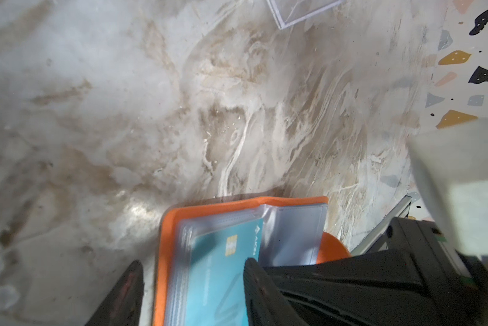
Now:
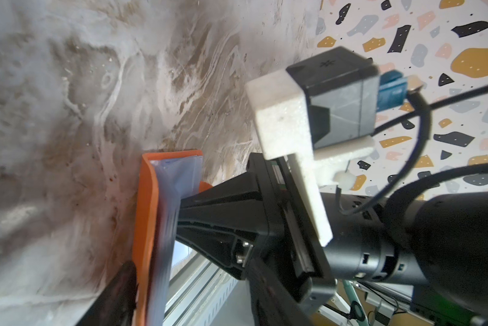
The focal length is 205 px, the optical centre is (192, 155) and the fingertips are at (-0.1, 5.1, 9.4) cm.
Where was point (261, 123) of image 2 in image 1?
[458, 202]
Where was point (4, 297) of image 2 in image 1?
out of view
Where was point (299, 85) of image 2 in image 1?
out of view
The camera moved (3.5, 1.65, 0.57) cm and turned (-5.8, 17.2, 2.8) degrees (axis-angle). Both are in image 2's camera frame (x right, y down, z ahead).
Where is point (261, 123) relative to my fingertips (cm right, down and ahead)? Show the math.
In image 1: (458, 202)
Lens distortion: small
Corrected for the turn = (458, 202) rotated by (5.8, -17.2, -2.8) degrees = (335, 163)
Parallax in x = 335 - 261 = 74 px
Pixels from centre = 335 - 192 = 143 px
Depth = (focal length × move right - pixels from centre × move ahead) / parallax = (205 × 3.5 - 143 × 0.57) / 74 = (717.5 - 81.51) / 74 = 635.99 / 74 = 8.6 cm
Right of the camera = (x - centre x) × depth / focal length = (261 - 192) × 8.6 / 205 = 2.9 cm
Down from the camera = (y - centre y) × depth / focal length = (123 - 155) × 8.6 / 205 = -1.3 cm
Offset = (right, down, depth) - fingertips = (2.9, -1.3, 8.6) - (-0.1, 5.1, 9.4) = (3.0, -6.4, -0.8) cm
Between the fingers? no
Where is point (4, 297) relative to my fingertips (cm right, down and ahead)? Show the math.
In image 1: out of view, so can't triangulate
Depth by eye ≈ 9.6 cm
Right of the camera ≈ -8.8 cm
Down from the camera ≈ 6.1 cm
Offset = (right, down, depth) - fingertips = (-8.8, 6.1, 9.6) - (-0.1, 5.1, 9.4) = (-8.7, 1.0, 0.2) cm
Between the fingers? no
